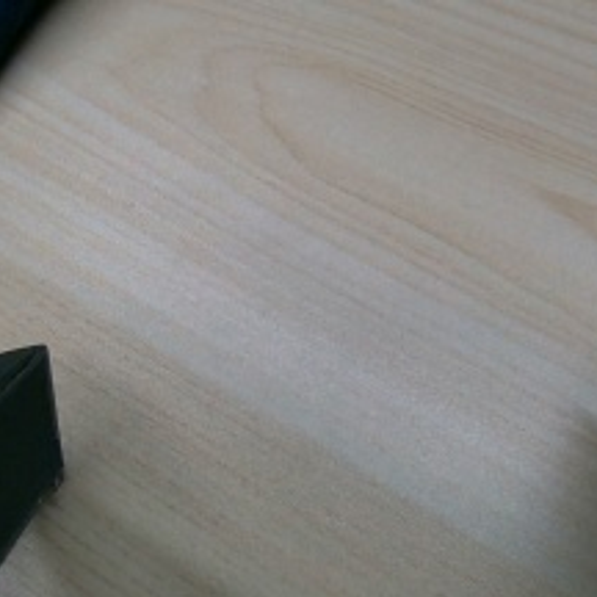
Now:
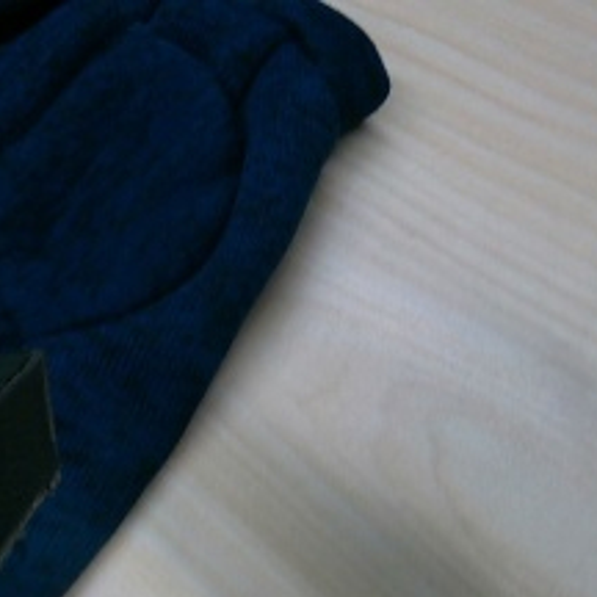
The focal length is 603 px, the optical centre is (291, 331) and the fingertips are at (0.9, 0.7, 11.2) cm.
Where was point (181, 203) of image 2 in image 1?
out of view
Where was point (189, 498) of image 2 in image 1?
out of view
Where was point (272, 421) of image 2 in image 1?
[77, 88]
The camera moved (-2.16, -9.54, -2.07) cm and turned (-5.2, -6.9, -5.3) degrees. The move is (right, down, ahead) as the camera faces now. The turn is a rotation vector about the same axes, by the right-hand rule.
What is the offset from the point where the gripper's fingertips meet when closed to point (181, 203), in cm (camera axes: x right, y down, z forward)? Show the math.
Same point in image 1: out of view, so can't triangulate
Depth by eye: about 17.0 cm
Right of the camera = (x - centre x) * depth / focal length = (181 - 291) * 17.0 / 603 = -3.1 cm
Down from the camera = (y - centre y) * depth / focal length = (203 - 331) * 17.0 / 603 = -3.6 cm
From the fingertips = (right, down, depth) - fingertips = (-3.1, -3.6, 17.0) - (0.9, 0.7, 11.2) = (-4.0, -4.3, 5.8) cm
Would closing now pinch that exact spot? no
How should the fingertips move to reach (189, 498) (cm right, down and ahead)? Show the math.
Same point in image 1: out of view, so can't triangulate
Depth by eye: about 15.1 cm
Right of the camera = (x - centre x) * depth / focal length = (189 - 291) * 15.1 / 603 = -2.6 cm
Down from the camera = (y - centre y) * depth / focal length = (498 - 331) * 15.1 / 603 = 4.2 cm
From the fingertips = (right, down, depth) - fingertips = (-2.6, 4.2, 15.1) - (0.9, 0.7, 11.2) = (-3.5, 3.5, 3.9) cm
Would closing now pinch that exact spot? no
